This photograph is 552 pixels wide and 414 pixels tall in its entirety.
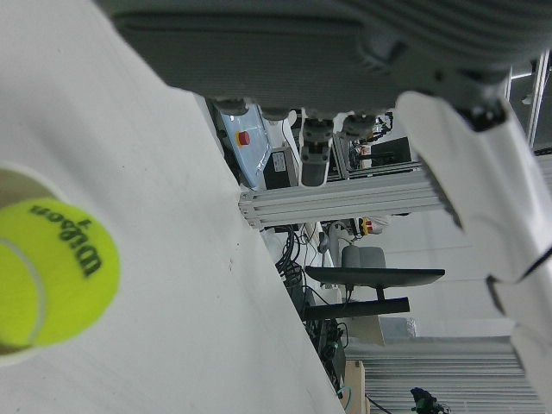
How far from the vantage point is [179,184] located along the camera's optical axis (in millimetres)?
482

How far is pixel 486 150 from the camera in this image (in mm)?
77

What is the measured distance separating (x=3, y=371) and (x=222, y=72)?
269mm

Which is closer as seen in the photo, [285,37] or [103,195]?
[285,37]

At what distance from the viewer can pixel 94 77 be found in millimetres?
364

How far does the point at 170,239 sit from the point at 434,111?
40.4 centimetres

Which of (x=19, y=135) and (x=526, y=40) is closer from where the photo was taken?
(x=526, y=40)

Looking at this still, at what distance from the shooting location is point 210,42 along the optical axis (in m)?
0.078

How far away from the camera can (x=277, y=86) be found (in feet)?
0.280

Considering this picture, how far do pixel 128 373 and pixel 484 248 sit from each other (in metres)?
0.359

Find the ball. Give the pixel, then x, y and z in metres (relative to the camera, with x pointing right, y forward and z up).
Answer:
(53, 272), at (-0.090, 0.160, -0.027)

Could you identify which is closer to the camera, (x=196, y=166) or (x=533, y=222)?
(x=533, y=222)

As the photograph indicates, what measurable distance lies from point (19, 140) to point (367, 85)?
0.287 m

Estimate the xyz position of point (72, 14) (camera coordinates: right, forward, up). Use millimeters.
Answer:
(-179, 347, 167)

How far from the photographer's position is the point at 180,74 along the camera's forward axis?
0.285 ft

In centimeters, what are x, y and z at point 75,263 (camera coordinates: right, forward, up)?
(-8.5, 16.8, -2.5)

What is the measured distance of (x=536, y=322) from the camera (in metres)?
0.082

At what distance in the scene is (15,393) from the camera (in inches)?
10.20
